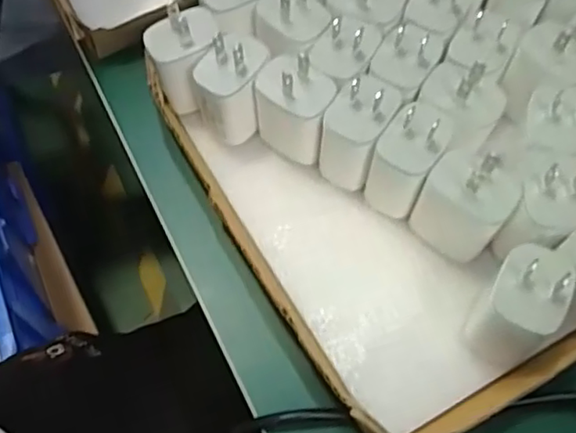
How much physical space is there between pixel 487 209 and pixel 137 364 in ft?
1.097

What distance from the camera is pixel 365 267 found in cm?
31.8

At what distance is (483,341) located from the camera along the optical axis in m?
0.296

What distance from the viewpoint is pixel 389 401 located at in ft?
0.931

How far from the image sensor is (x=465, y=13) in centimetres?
33.1

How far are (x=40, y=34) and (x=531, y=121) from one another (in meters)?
0.611

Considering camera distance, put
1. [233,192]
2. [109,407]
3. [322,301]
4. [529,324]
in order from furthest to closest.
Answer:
[109,407] > [233,192] > [322,301] > [529,324]

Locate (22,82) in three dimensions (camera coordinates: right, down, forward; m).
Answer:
(-0.570, -0.287, 1.294)

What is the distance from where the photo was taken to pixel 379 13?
333mm

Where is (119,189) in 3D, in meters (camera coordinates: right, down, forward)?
(-0.349, -0.056, 1.248)

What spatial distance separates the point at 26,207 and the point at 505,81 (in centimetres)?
78.8

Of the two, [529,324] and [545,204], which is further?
[545,204]

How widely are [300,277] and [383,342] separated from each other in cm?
5.3

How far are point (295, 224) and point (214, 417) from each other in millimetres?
230

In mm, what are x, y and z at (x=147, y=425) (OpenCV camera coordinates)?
(-114, 169, 482)

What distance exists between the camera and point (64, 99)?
4.349 ft

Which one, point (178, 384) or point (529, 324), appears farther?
point (178, 384)

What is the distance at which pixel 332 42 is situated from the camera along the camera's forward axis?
1.058 feet

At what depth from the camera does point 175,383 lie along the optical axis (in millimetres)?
496

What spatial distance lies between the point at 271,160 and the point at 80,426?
0.935 ft

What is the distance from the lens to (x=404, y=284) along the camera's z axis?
31.3 cm

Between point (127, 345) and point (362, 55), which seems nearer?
point (362, 55)

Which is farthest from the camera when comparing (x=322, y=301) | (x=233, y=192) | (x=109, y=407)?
(x=109, y=407)
